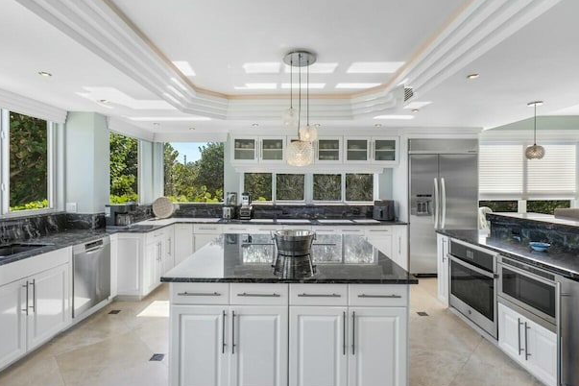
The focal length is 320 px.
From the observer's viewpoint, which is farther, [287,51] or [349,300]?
[287,51]

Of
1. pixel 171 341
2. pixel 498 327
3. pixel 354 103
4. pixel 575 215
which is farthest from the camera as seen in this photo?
pixel 354 103

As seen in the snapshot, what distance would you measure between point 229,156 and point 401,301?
424cm

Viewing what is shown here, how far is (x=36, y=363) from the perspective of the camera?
2582mm

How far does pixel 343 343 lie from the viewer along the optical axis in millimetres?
1916

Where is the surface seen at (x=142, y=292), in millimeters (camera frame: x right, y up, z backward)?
(-1839, -1244, -4018)

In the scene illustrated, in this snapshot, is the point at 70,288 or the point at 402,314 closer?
the point at 402,314

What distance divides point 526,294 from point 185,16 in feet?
10.5

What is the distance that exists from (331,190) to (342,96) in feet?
6.49

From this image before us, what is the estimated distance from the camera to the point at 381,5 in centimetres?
216

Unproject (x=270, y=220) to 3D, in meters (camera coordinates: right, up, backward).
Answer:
(-0.32, -0.45, -5.27)

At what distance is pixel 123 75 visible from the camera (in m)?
2.71

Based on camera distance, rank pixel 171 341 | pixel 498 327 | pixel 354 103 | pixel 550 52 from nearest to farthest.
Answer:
pixel 171 341
pixel 550 52
pixel 498 327
pixel 354 103

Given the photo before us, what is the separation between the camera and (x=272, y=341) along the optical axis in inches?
75.6

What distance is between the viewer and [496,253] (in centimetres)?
273

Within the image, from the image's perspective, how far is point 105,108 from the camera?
12.7ft

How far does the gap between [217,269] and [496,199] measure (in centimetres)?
559

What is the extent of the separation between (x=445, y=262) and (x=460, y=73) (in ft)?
6.81

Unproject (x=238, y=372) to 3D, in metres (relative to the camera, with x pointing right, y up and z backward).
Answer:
(-0.31, -1.07, -1.92)

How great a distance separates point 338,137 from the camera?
526cm

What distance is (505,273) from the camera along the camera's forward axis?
2.64 metres

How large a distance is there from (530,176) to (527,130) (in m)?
0.83

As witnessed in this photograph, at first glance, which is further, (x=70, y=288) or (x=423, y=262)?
(x=423, y=262)
